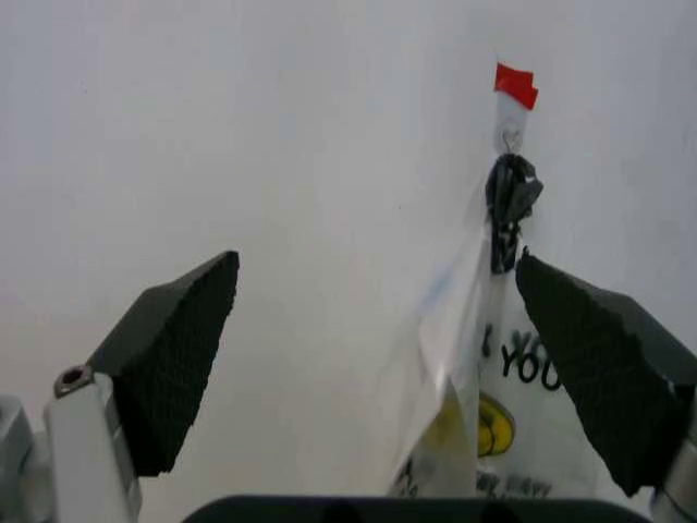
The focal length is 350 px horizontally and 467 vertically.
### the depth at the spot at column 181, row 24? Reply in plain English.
The camera sees the spot at column 181, row 24 at a depth of 37.3 centimetres.

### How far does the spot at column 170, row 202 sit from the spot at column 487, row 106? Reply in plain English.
The spot at column 170, row 202 lies at a distance from the spot at column 487, row 106 of about 38.8 centimetres.

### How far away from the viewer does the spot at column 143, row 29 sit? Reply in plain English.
In this image, the depth of the spot at column 143, row 29 is roughly 36.8 centimetres.

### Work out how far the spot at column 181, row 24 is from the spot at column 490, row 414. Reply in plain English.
The Euclidean distance from the spot at column 181, row 24 to the spot at column 490, row 414 measures 50.8 centimetres.

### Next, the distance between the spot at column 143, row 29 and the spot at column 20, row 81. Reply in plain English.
The direct distance between the spot at column 143, row 29 and the spot at column 20, row 81 works out to 12.6 centimetres.

